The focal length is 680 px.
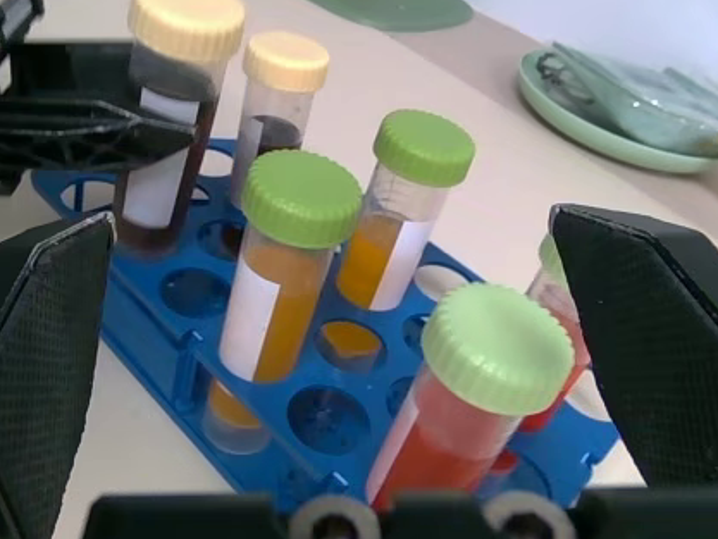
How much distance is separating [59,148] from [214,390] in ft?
0.330

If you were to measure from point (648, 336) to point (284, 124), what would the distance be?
246 millimetres

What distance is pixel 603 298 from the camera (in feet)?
0.310

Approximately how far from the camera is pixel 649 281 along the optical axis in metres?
0.083

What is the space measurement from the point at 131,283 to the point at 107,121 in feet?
0.207

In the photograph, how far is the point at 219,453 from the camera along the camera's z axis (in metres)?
0.250

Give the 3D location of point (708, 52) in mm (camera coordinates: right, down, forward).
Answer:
(345, -217, 697)

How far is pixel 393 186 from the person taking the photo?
25.6cm

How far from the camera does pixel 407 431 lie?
0.189 metres

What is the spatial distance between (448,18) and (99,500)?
30.75 inches

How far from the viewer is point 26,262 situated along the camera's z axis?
74 millimetres

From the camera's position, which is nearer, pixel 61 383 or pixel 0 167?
pixel 61 383

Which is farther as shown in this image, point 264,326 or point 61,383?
point 264,326

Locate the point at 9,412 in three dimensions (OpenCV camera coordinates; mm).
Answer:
(-35, 14, 65)

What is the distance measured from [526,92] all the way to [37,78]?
0.469 metres

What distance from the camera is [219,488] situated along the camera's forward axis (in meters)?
0.247

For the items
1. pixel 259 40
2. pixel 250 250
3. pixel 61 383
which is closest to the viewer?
pixel 61 383

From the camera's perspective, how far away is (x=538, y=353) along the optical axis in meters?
0.172

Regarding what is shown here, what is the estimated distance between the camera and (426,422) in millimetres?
182

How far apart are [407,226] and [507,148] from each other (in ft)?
1.049

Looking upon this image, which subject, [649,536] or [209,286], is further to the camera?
[209,286]

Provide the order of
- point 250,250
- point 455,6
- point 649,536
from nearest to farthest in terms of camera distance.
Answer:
point 649,536 → point 250,250 → point 455,6

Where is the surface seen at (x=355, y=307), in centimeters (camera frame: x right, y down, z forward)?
(-0.2, 1.5, 27.4)
